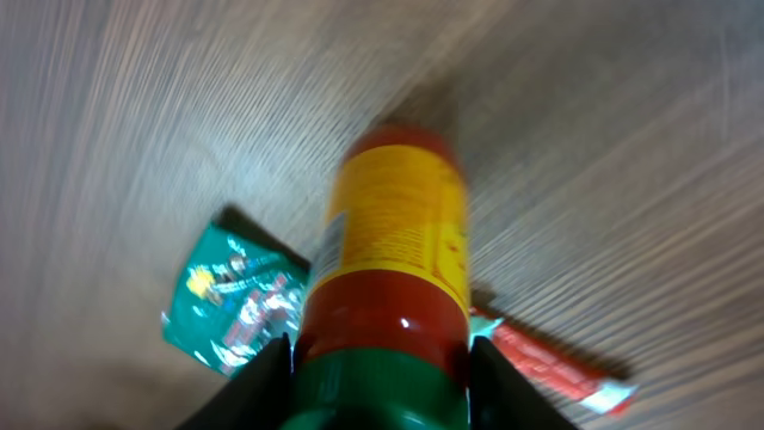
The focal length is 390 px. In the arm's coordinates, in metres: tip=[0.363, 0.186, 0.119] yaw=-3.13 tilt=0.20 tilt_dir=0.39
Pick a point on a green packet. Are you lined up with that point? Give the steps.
Green packet: at (240, 288)
Where the gripper would land: (425, 162)
Error right in the image: about -0.117 m
Error up in the image: about -0.094 m
Image right, in the arm's axes = (cos(yaw), sin(yaw)) = (cos(-3.13), sin(-3.13)) = (-1.000, -0.012)
Image up, in the arm's axes = (-sin(yaw), cos(yaw)) = (0.012, -1.000)
Move = error right * image right + error up * image up = -0.117 * (-1.000, -0.012) + (-0.094) * (0.012, -1.000) = (0.116, 0.095) m
New position = tip + move = (0.363, 0.186) + (0.116, 0.095) = (0.479, 0.281) m
Length of the move = sqrt(0.116^2 + 0.095^2) = 0.150 m
Lined up (within 0.02 m)? 0.150 >= 0.02, so no
